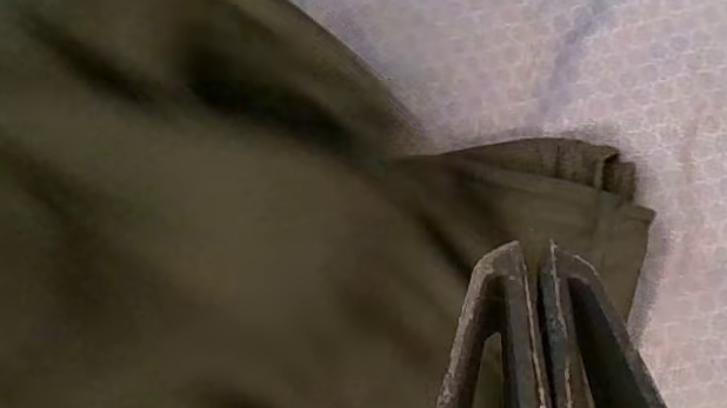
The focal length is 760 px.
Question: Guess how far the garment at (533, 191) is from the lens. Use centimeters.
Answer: about 25.7 cm

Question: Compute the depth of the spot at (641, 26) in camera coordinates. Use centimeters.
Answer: about 26.3 cm

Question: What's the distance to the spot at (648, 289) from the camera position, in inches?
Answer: about 9.9 in

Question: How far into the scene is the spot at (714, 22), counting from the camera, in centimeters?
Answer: about 25.6 cm

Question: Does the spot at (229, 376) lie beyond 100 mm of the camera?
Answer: yep

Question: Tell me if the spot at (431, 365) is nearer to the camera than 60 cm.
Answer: yep

